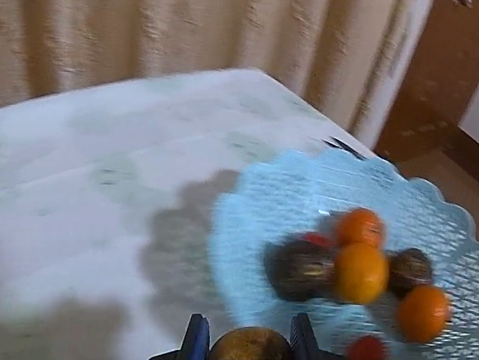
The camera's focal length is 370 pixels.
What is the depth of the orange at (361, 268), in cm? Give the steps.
Real size ≈ 4.0 cm
Endpoints: (361, 243), (361, 303)
Size in the image = 303 - 243 = 60 px
Distance = focal length * real size / size in the image = 370 * 4.0 / 60 = 24.7 cm
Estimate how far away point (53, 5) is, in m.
0.392
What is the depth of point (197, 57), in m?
0.721
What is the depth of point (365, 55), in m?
0.829
